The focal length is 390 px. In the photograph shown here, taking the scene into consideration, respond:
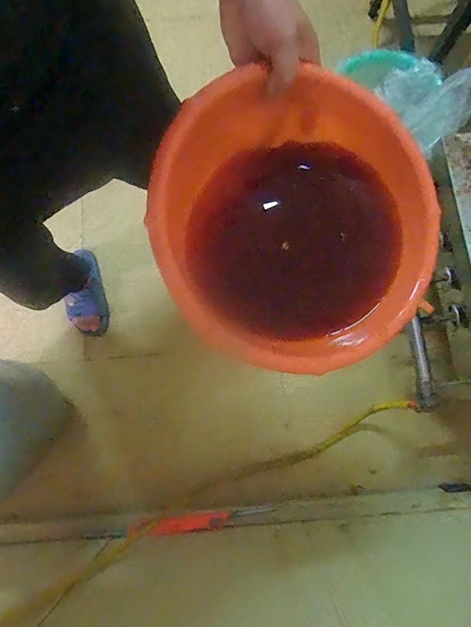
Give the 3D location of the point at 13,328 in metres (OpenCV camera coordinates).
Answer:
(-0.625, 0.042, 1.094)

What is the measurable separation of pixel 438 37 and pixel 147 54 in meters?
0.914

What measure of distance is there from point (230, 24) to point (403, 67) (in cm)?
74.1

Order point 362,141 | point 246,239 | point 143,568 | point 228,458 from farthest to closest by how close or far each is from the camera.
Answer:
point 228,458 → point 143,568 → point 246,239 → point 362,141

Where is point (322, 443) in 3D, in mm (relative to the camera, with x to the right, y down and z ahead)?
(243, 363, 1080)

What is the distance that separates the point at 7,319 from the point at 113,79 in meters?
0.789

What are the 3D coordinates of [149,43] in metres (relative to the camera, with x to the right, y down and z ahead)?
(-0.121, -0.380, 0.545)

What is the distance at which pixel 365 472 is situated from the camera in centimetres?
103.7

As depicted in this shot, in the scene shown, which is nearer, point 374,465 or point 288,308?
point 288,308

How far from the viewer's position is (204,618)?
0.890 m

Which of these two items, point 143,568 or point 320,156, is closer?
point 320,156

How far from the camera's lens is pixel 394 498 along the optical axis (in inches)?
39.38

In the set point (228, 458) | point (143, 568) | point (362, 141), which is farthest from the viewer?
point (228, 458)

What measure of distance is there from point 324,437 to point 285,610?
0.415m

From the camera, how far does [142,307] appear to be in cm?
124.0

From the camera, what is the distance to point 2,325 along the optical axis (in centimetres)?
109.5

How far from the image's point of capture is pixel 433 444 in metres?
1.012

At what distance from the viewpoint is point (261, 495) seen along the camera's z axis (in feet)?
3.387

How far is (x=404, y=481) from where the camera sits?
3.313ft

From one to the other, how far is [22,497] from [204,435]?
1.693 ft

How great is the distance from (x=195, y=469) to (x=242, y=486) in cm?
13.4

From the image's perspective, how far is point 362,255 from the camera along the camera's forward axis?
44.3 cm

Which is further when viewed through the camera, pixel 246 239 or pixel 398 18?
pixel 398 18
